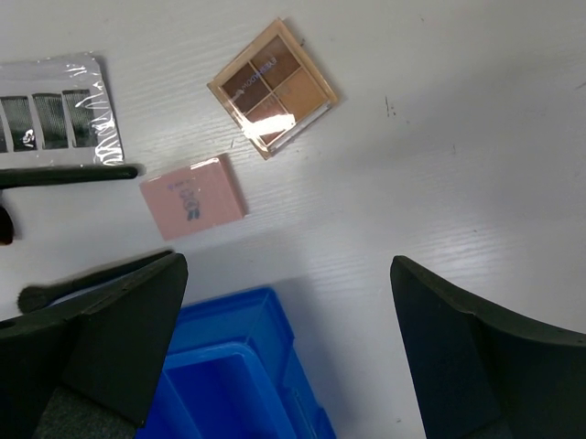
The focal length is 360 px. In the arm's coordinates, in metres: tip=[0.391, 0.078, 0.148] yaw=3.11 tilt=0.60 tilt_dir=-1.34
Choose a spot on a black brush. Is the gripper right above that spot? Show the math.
Black brush: pixel (35, 297)
Spot straight below the gripper: (325, 193)
Error right in the image ≈ -0.275 m
Error up in the image ≈ -0.112 m
Image right, in the arm's axes = (cos(yaw), sin(yaw)) = (cos(3.11), sin(3.11)) = (-1.000, 0.032)
Image up, in the arm's axes = (-sin(yaw), cos(yaw)) = (-0.032, -1.000)
Move = error right * image right + error up * image up = -0.275 * (-1.000, 0.032) + (-0.112) * (-0.032, -1.000) = (0.279, 0.103) m
Target = tip + move = (0.391, 0.078) + (0.279, 0.103) = (0.670, 0.181) m
Length of the move = sqrt(0.279^2 + 0.103^2) = 0.297 m
Lined up (within 0.02 m)? 0.297 >= 0.02, so no
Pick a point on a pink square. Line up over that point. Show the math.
Pink square: pixel (194, 198)
Spot straight below the gripper: (325, 193)
Error right in the image ≈ -0.102 m
Error up in the image ≈ -0.006 m
Image right, in the arm's axes = (cos(yaw), sin(yaw)) = (cos(3.11), sin(3.11)) = (-1.000, 0.032)
Image up, in the arm's axes = (-sin(yaw), cos(yaw)) = (-0.032, -1.000)
Move = error right * image right + error up * image up = -0.102 * (-1.000, 0.032) + (-0.006) * (-0.032, -1.000) = (0.102, 0.003) m
Target = tip + move = (0.391, 0.078) + (0.102, 0.003) = (0.493, 0.081) m
Length of the move = sqrt(0.102^2 + 0.003^2) = 0.102 m
Lined up to begin with (within 0.02 m)? 0.102 >= 0.02, so no
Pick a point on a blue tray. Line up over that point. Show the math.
Blue tray: pixel (233, 381)
Spot straight below the gripper: (325, 193)
Error right in the image ≈ -0.084 m
Error up in the image ≈ -0.187 m
Image right, in the arm's axes = (cos(yaw), sin(yaw)) = (cos(3.11), sin(3.11)) = (-1.000, 0.032)
Image up, in the arm's axes = (-sin(yaw), cos(yaw)) = (-0.032, -1.000)
Move = error right * image right + error up * image up = -0.084 * (-1.000, 0.032) + (-0.187) * (-0.032, -1.000) = (0.090, 0.184) m
Target = tip + move = (0.391, 0.078) + (0.090, 0.184) = (0.481, 0.262) m
Length of the move = sqrt(0.090^2 + 0.184^2) = 0.205 m
Lined up to begin with (within 0.02 m)? 0.205 >= 0.02, so no
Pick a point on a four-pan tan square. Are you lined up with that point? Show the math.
Four-pan tan square: pixel (271, 89)
Spot straight below the gripper: (325, 193)
Error right in the image ≈ -0.038 m
Error up in the image ≈ 0.075 m
Image right, in the arm's axes = (cos(yaw), sin(yaw)) = (cos(3.11), sin(3.11)) = (-1.000, 0.032)
Image up, in the arm's axes = (-sin(yaw), cos(yaw)) = (-0.032, -1.000)
Move = error right * image right + error up * image up = -0.038 * (-1.000, 0.032) + 0.075 * (-0.032, -1.000) = (0.036, -0.076) m
Target = tip + move = (0.391, 0.078) + (0.036, -0.076) = (0.427, 0.002) m
Length of the move = sqrt(0.036^2 + (-0.076)^2) = 0.084 m
Lined up (within 0.02 m)? 0.084 >= 0.02, so no
